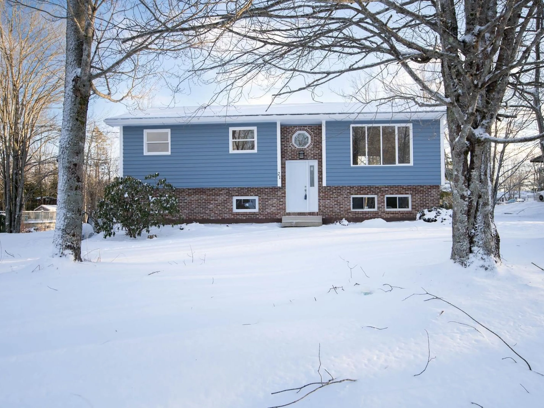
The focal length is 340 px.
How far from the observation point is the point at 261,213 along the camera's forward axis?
1247 cm

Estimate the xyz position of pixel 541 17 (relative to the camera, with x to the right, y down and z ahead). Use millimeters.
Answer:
(2931, -2031, 3673)

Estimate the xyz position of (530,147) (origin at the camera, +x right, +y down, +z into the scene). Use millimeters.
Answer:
(6343, -1393, 8292)

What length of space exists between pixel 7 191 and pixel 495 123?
53.4 feet

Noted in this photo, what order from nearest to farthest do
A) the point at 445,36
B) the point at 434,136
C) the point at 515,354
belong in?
1. the point at 515,354
2. the point at 445,36
3. the point at 434,136

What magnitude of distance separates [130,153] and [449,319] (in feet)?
40.1

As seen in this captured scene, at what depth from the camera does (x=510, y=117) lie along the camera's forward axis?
4049mm

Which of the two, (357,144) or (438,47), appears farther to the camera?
(357,144)

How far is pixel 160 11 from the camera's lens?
10.7 ft

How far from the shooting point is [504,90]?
11.6ft

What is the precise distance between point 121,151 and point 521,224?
13163 millimetres

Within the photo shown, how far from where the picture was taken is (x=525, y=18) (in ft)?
10.5

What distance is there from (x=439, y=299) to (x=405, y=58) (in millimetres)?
2265

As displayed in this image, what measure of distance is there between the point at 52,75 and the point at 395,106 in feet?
44.7

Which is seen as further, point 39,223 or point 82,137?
point 39,223

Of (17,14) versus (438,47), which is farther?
(17,14)

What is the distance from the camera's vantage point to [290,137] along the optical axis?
41.4ft

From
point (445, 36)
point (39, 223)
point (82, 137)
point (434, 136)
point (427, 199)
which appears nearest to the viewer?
point (445, 36)

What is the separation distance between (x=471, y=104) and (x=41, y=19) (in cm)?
1519

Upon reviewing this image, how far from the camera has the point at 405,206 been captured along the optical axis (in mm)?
12319

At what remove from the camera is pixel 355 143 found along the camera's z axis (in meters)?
12.4

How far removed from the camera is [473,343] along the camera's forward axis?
2.10 m

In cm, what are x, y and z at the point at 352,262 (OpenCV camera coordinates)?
(103, 74, 436)
